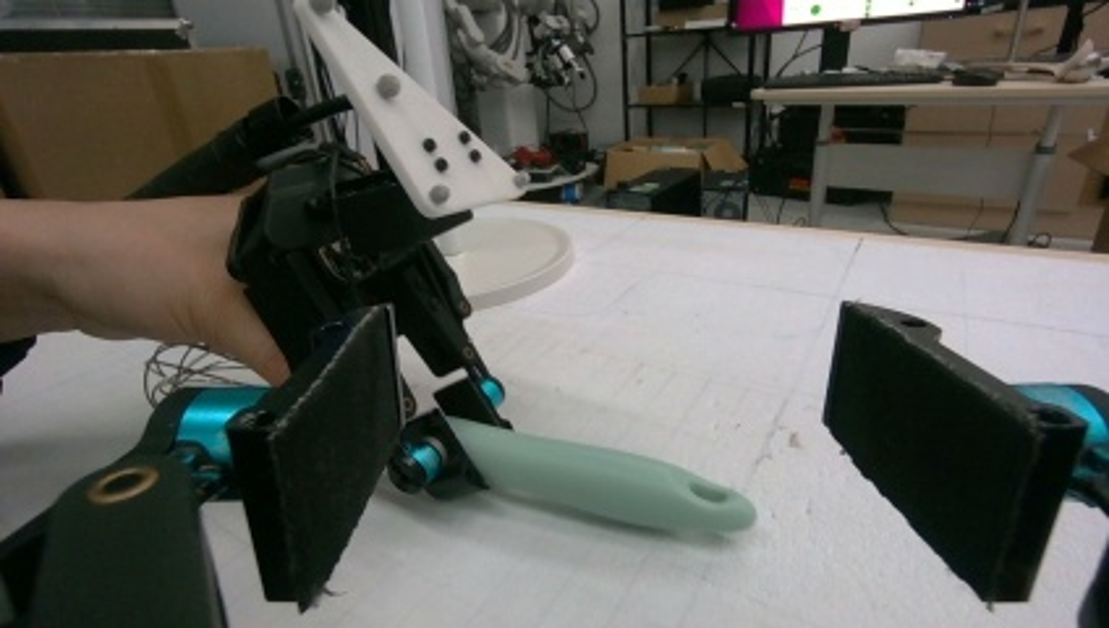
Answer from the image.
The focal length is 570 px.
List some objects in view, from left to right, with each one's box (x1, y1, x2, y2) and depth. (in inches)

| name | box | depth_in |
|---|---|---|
| white desk | [0, 207, 1109, 628] | 12.9 |
| cardboard box | [0, 50, 277, 201] | 62.5 |
| white round base | [445, 217, 573, 309] | 17.9 |
| cardboard box | [604, 136, 748, 188] | 98.2 |
| black metal shelf | [620, 0, 761, 157] | 111.6 |
| cardboard box | [638, 84, 693, 105] | 115.7 |
| white desk | [751, 78, 1109, 246] | 66.5 |
| black keyboard | [764, 71, 947, 89] | 55.8 |

